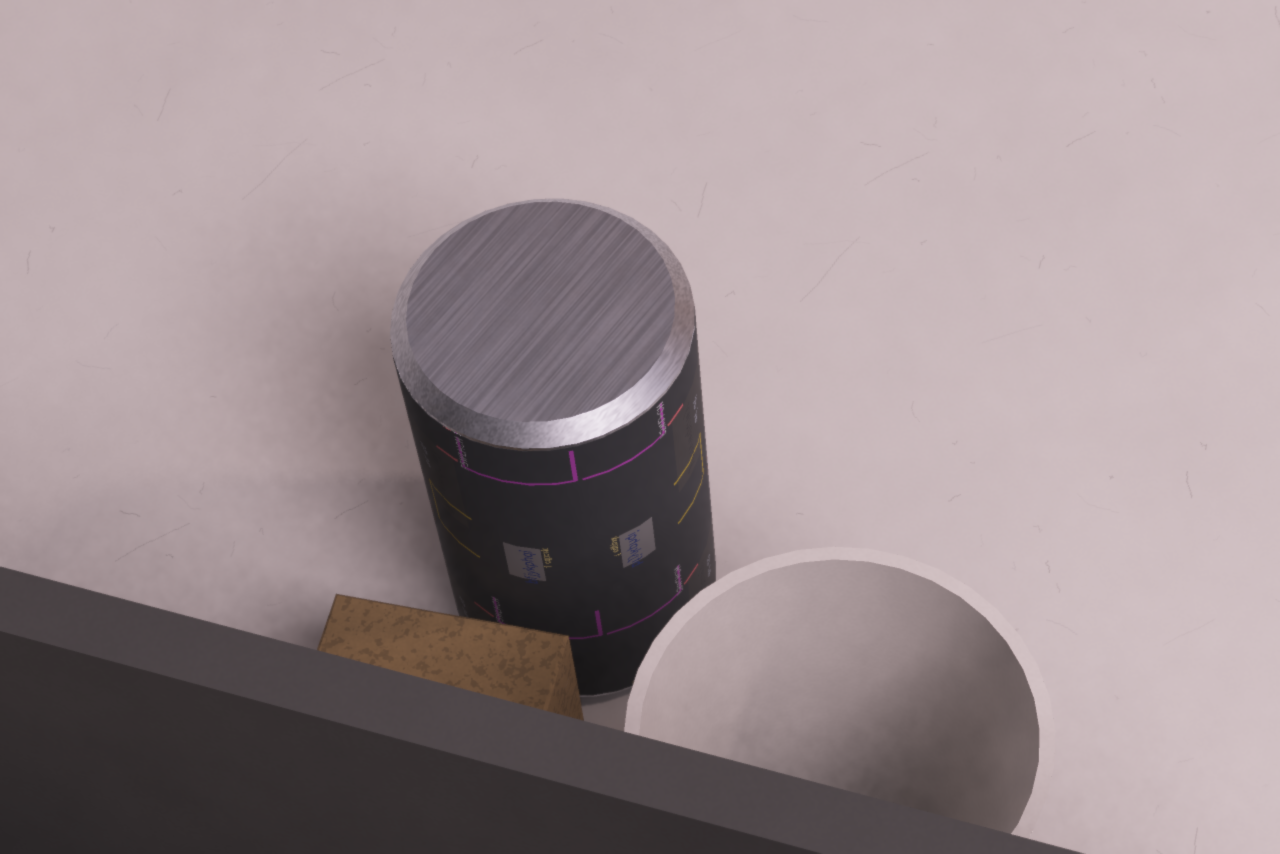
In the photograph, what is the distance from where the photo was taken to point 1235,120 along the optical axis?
73.3 centimetres

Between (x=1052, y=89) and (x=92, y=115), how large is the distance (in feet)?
0.907

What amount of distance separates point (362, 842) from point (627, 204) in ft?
1.050

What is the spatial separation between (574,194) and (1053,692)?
0.200 meters

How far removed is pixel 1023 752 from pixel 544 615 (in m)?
0.132

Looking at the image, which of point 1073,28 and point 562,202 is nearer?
point 562,202

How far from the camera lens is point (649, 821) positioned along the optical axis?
39.5cm

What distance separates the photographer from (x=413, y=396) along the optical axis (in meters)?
0.557

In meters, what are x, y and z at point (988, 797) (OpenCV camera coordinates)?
(0.074, 0.079, 0.556)

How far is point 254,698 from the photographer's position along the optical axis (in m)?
0.405

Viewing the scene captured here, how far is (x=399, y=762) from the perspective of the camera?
1.336ft

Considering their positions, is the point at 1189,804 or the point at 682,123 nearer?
the point at 1189,804

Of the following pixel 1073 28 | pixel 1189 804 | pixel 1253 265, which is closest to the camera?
pixel 1189 804

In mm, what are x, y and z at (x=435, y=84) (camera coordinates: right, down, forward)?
(-59, -99, 759)

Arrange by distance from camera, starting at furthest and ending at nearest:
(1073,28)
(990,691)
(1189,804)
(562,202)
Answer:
(1073,28), (1189,804), (562,202), (990,691)

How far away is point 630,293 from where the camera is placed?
56.3 centimetres

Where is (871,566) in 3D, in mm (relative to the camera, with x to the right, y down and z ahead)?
(47, 28, 533)

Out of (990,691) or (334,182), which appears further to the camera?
(334,182)

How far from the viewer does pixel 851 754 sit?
58.9cm

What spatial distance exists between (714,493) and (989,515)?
7.1 cm

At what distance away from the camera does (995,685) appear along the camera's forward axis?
20.99 inches

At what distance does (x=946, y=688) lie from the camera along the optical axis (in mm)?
552

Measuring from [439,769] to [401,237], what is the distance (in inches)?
13.52
